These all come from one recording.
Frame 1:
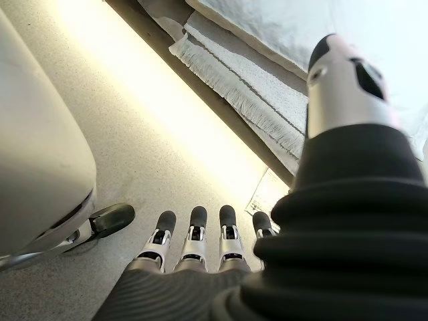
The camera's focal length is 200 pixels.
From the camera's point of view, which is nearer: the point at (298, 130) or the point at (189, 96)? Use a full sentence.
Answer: Of the point at (189, 96) and the point at (298, 130), the one nearer the lens is the point at (298, 130).
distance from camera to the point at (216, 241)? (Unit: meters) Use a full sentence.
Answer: The distance between the lens and the point at (216, 241) is 0.638 m.
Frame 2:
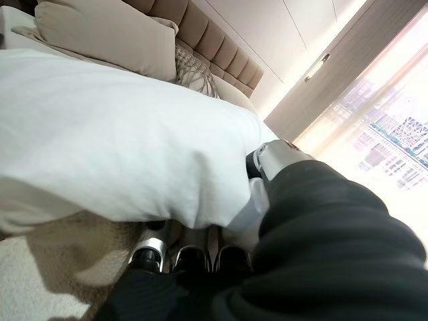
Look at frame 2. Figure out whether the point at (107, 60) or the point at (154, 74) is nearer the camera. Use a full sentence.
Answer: Between the point at (107, 60) and the point at (154, 74), the nearer to the camera turns out to be the point at (107, 60).
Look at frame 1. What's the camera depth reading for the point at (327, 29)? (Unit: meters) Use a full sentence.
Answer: From the lens, the point at (327, 29) is about 0.426 m away.
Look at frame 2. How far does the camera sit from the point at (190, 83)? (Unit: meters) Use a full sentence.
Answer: The point at (190, 83) appears at a camera distance of 1.080 m.
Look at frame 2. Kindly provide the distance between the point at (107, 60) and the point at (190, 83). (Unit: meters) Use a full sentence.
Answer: The Euclidean distance from the point at (107, 60) to the point at (190, 83) measures 0.411 m.
